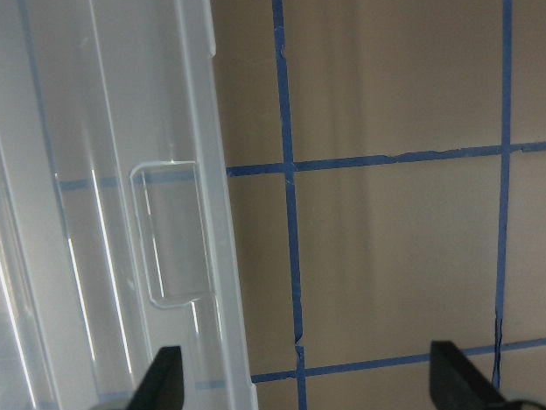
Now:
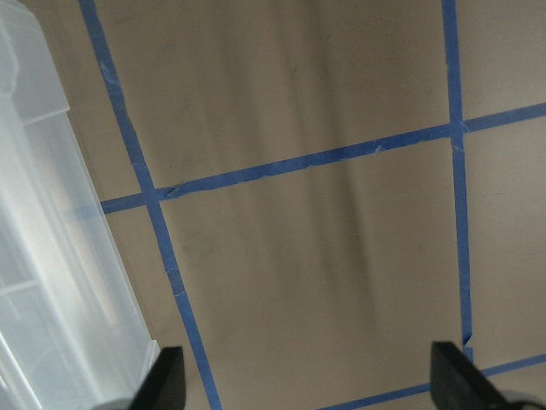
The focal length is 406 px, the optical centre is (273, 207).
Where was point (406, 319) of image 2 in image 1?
[248, 314]
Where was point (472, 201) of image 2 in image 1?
[301, 224]
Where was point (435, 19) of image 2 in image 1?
[273, 89]
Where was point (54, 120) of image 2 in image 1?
out of view
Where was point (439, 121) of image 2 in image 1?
[275, 160]
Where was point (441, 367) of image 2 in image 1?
on the gripper
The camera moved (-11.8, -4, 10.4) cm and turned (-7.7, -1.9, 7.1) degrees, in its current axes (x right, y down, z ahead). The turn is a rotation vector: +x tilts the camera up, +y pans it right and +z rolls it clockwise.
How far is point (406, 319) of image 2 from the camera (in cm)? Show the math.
Match in image 1: (248, 314)
Lens distortion: small
With the camera's turn undone = (248, 314) rotated by (7.7, 1.9, -7.1) degrees = (272, 259)
Parallax in x = 272 - 406 = -134 px
Pixels from centre = 272 - 273 = -1 px
Depth = (focal length × move right - pixels from centre × move ahead) / parallax = (406 × (-11.8) - (-1) × 10.4) / (-134) = (-4790.8 - (-10.4)) / (-134) = -4780.4 / (-134) = 35.7 cm
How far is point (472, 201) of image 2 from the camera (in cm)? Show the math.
Match in image 1: (301, 224)
Lens distortion: small
With the camera's turn undone = (301, 224) rotated by (7.7, 1.9, -7.1) degrees = (313, 165)
Parallax in x = 313 - 472 = -159 px
Pixels from centre = 313 - 273 = 40 px
Depth = (focal length × move right - pixels from centre × move ahead) / parallax = (406 × (-11.8) - 40 × 10.4) / (-159) = (-4790.8 - 416) / (-159) = -5206.8 / (-159) = 32.7 cm
